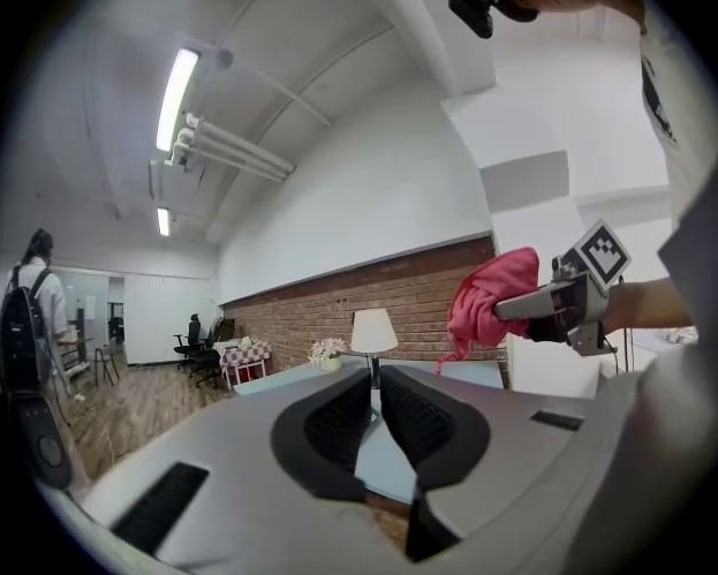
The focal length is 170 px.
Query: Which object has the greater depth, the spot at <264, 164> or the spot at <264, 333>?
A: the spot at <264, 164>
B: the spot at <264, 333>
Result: B
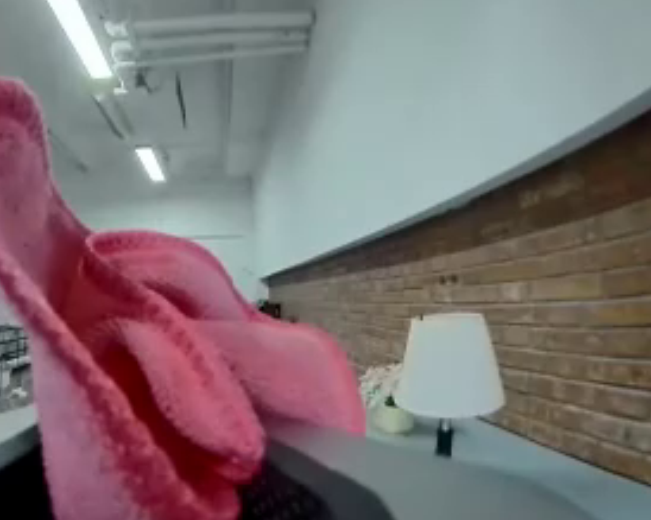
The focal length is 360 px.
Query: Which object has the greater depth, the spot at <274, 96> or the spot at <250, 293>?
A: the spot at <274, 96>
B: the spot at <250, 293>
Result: B
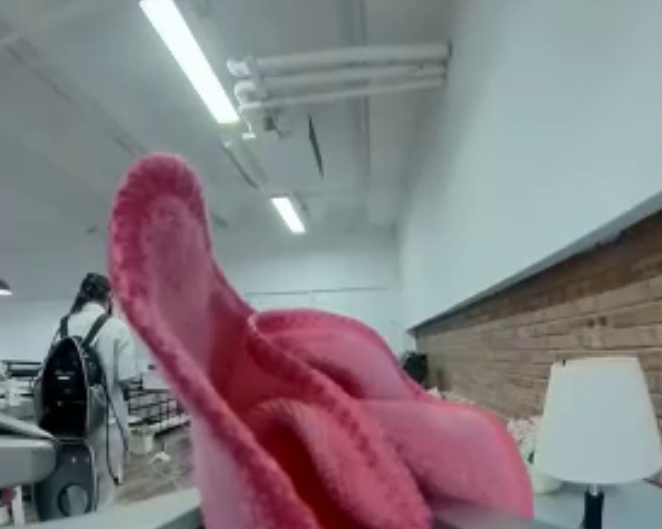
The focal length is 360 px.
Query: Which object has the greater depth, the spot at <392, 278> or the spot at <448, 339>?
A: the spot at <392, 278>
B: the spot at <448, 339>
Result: A
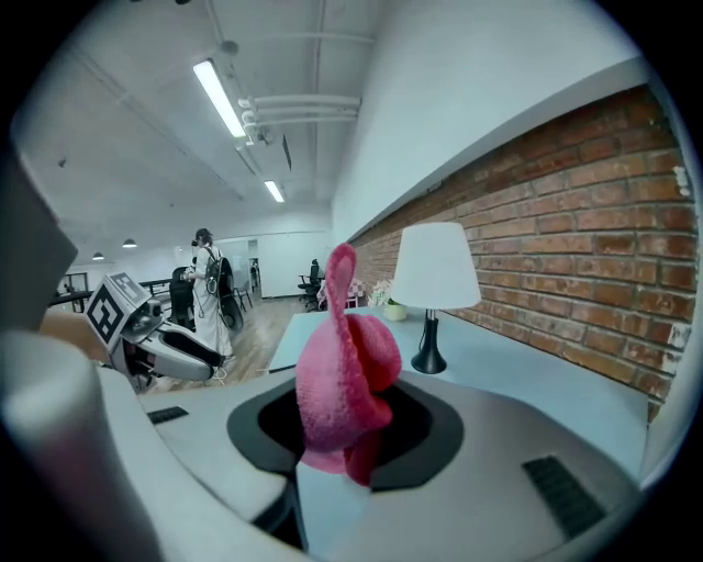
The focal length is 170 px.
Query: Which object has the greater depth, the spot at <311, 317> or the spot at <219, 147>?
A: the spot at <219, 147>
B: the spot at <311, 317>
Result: A
